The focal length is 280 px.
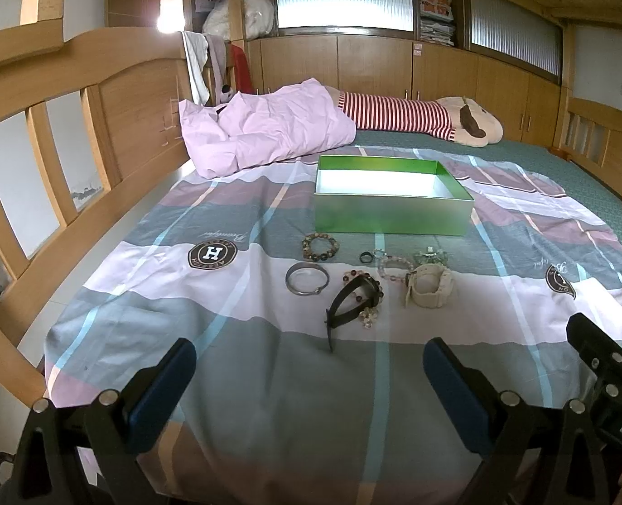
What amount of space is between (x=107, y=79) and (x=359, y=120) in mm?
981

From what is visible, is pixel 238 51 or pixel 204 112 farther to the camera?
pixel 238 51

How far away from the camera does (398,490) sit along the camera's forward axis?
0.159m

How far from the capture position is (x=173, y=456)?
0.180m

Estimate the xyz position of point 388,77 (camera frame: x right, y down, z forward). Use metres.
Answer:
(0.395, -0.895, 1.181)

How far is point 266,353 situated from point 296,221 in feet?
0.898

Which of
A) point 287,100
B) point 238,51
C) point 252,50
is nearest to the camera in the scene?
point 287,100

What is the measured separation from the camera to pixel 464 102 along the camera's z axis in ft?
3.341

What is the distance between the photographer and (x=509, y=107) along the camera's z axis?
1.145 metres

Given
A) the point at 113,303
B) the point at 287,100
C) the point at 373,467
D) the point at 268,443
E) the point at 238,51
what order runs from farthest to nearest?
the point at 238,51 > the point at 287,100 > the point at 113,303 > the point at 268,443 > the point at 373,467

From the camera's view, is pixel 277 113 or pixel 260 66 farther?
pixel 260 66

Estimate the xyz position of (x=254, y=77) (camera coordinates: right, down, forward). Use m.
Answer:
(-0.290, -0.914, 1.222)

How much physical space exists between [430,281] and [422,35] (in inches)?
63.65

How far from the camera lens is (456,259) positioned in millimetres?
402

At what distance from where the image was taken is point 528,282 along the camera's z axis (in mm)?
347

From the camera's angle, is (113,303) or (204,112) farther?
(204,112)

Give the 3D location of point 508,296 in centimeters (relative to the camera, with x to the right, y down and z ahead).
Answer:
(28.8, 6.1, 32.9)

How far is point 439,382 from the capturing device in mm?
88

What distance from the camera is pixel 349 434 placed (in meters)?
0.207

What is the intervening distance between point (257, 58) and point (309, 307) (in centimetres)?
137.2

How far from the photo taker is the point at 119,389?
22.9 centimetres

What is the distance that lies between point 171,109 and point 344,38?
961 millimetres

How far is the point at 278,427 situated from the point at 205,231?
376 millimetres
